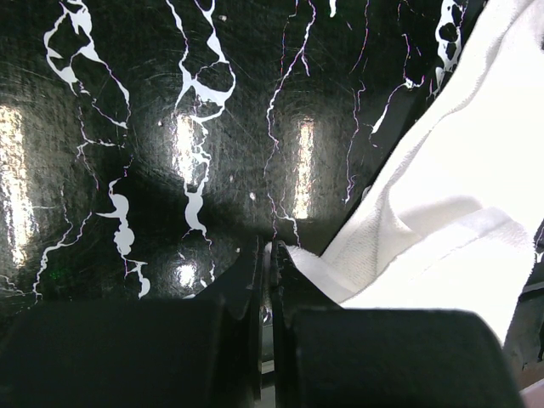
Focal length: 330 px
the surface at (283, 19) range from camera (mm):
158
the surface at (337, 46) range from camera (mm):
174
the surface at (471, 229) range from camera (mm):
207
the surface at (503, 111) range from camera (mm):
234
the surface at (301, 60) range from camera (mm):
167
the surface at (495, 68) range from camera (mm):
219
